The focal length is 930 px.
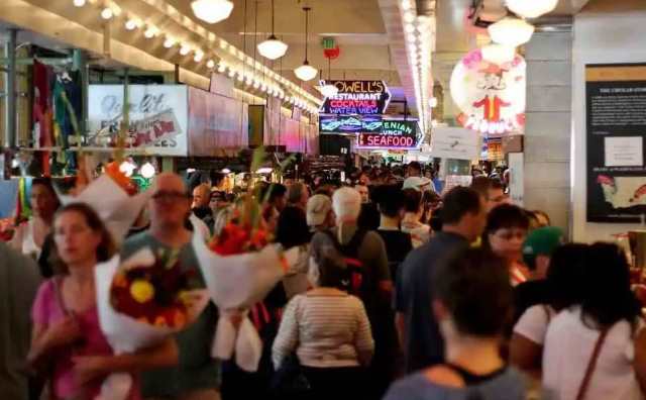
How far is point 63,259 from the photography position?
3.60m

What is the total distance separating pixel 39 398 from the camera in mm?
4695

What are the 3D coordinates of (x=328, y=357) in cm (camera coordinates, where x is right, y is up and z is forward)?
(3, -83, 491)

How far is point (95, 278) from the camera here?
11.0 ft

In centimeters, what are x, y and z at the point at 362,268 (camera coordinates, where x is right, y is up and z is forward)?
(26, -44, 595)

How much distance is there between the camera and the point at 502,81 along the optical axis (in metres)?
9.67

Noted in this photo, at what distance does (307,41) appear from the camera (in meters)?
19.4

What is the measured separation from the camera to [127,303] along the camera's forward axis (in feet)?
10.7

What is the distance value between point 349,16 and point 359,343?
1183 centimetres

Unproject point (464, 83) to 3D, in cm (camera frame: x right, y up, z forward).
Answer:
(150, 123, 979)

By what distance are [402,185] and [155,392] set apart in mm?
9207

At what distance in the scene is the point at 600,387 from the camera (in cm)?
338

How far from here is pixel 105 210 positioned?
406cm

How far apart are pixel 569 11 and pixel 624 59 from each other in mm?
742

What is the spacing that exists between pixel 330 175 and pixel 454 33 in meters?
5.58

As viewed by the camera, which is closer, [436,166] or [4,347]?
[4,347]

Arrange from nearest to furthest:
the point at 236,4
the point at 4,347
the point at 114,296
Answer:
the point at 114,296
the point at 4,347
the point at 236,4

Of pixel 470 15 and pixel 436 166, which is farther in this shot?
pixel 436 166

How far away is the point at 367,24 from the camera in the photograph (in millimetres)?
15938

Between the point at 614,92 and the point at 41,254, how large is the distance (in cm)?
504

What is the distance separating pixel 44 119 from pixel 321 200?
5.07m

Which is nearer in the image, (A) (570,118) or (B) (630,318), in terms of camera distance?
(B) (630,318)

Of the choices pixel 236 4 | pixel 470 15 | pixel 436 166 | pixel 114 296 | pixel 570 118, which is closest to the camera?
pixel 114 296
